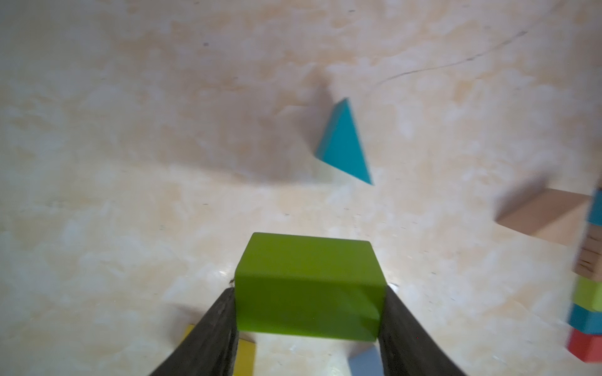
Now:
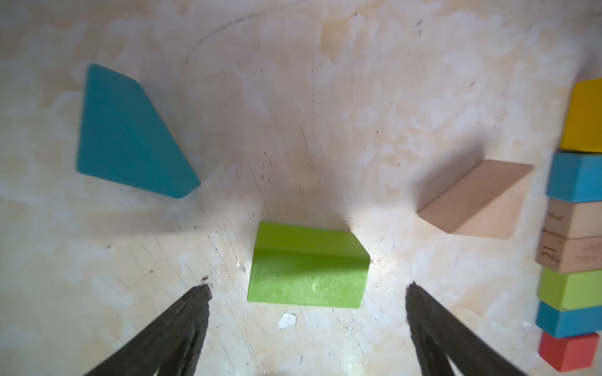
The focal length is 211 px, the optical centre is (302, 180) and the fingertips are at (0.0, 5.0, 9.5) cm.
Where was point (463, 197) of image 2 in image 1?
[536, 212]
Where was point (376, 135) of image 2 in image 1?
[476, 161]
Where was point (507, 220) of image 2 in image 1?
[569, 232]
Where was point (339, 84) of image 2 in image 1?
[460, 122]
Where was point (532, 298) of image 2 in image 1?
[566, 301]
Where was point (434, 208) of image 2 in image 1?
[512, 218]
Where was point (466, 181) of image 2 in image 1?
[535, 202]
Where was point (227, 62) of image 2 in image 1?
[392, 99]
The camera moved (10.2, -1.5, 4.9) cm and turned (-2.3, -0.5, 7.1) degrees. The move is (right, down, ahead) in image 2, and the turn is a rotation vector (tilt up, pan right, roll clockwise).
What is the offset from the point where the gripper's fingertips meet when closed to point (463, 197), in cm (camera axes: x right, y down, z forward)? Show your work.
Match in image 1: (536, 212)
Lens distortion: small
Corrected for the turn = (536, 212) rotated by (2.3, 0.5, -7.1) degrees = (541, 174)
Disparity in x = 541 - 463 = 78 px
Pixels from centre = 541 - 302 = 239 px
Depth = (focal length * move right - pixels from centre * move ahead) / disparity = (211 * 10.2 - 239 * 4.9) / 78 = (2152.2 - 1171.1) / 78 = 981.1 / 78 = 12.6 cm
Right of the camera = (x - centre x) * depth / focal length = (463 - 302) * 12.6 / 211 = 9.6 cm
Down from the camera = (y - centre y) * depth / focal length = (197 - 180) * 12.6 / 211 = 1.0 cm
Offset = (right, down, depth) - fingertips = (9.6, 1.0, 12.6) - (0.0, 5.0, 9.5) = (9.6, -4.0, 3.1) cm
Would closing now pinch that exact spot? no
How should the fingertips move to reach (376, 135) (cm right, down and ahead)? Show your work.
Match in image 1: (476, 161)
Lens distortion: small
Corrected for the turn = (476, 161) rotated by (2.3, 0.5, -7.1) degrees = (476, 130)
Disparity in x = 476 - 376 = 100 px
Pixels from centre = 476 - 302 = 174 px
Depth = (focal length * move right - pixels from centre * move ahead) / disparity = (211 * 10.2 - 174 * 4.9) / 100 = (2152.2 - 852.6) / 100 = 1299.6 / 100 = 13.0 cm
Right of the camera: about 4.5 cm
Down from the camera: about -2.6 cm
Offset = (right, down, depth) - fingertips = (4.5, -2.6, 13.0) - (0.0, 5.0, 9.5) = (4.5, -7.6, 3.5) cm
Would closing now pinch that exact spot? no
